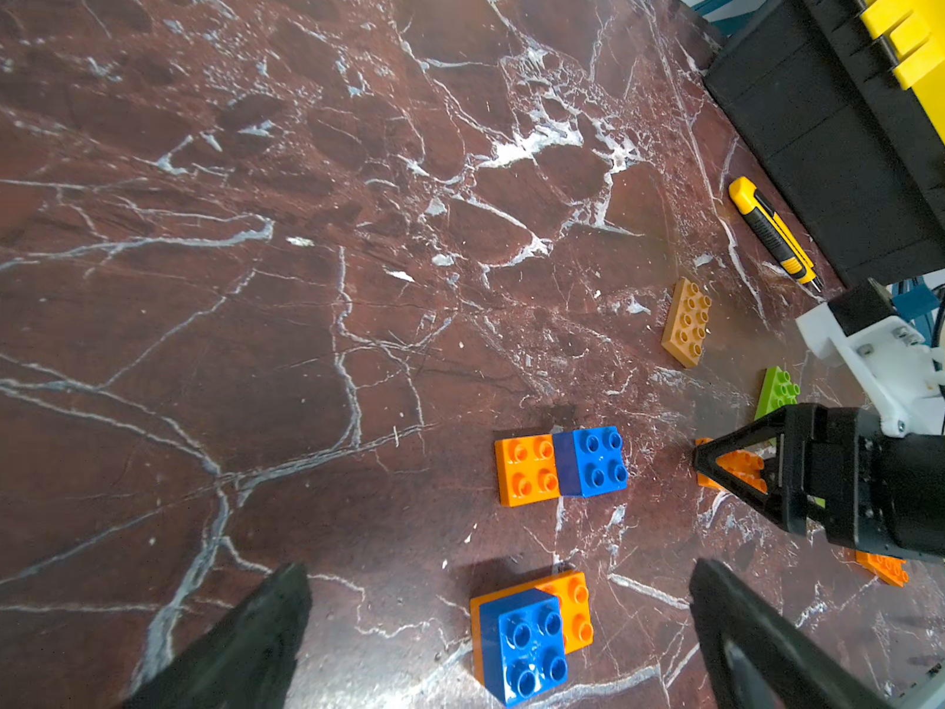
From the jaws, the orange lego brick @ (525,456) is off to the right as seen in the photo.
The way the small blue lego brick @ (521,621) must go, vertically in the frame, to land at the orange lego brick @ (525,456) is up.
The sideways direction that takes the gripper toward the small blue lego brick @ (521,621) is right.
